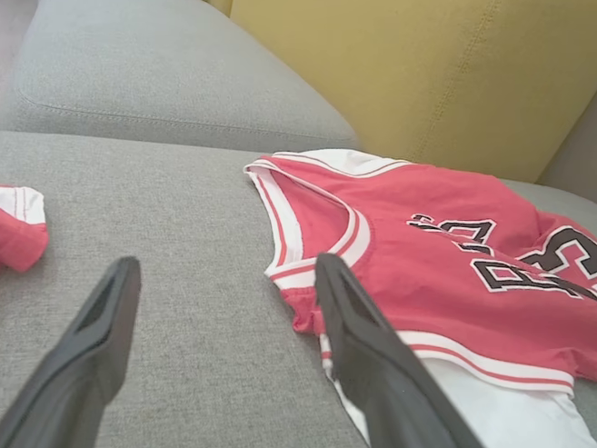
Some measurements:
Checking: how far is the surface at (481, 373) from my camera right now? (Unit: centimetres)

26.6 centimetres

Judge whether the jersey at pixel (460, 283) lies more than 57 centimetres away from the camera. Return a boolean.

false

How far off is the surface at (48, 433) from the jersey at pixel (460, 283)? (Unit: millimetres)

287 millimetres

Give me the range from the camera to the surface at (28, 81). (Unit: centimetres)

55.3 centimetres

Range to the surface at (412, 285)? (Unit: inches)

11.6 inches

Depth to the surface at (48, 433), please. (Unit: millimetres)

58 millimetres

